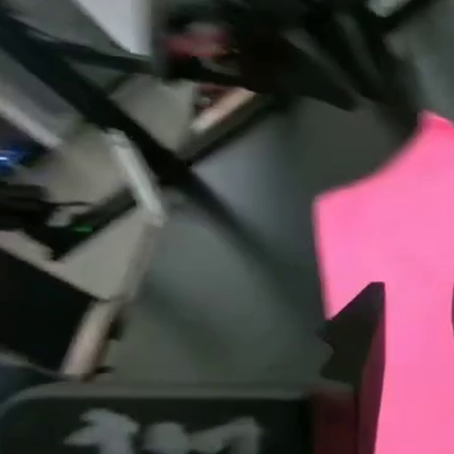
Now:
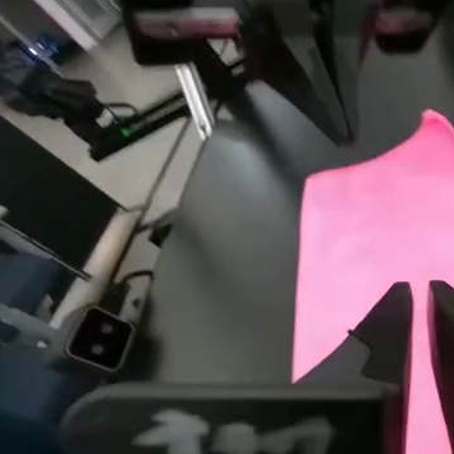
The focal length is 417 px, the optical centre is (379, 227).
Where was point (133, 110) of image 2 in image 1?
[89, 206]
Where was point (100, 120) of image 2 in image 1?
[52, 222]
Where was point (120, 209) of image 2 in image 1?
[95, 301]
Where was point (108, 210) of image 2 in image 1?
[84, 305]
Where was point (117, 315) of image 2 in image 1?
hidden
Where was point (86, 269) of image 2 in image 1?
[65, 370]
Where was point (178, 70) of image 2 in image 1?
[127, 165]
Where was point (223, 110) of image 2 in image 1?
[175, 195]
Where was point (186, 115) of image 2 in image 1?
[142, 204]
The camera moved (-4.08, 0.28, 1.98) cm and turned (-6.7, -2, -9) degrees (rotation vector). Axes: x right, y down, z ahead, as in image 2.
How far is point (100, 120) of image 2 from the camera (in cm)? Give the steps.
In image 1: (52, 222)
Lens distortion: too large to triangulate
Depth by eye ~ 66.5 cm
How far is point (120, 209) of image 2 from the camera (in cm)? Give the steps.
In image 1: (95, 301)
Lens distortion: small
Corrected for the turn = (95, 301) rotated by (6.7, 2, 9) degrees = (114, 208)
Disparity in x = 114 - 120 = -6 px, too small to triangulate
Depth by eye ~ 248.0 cm
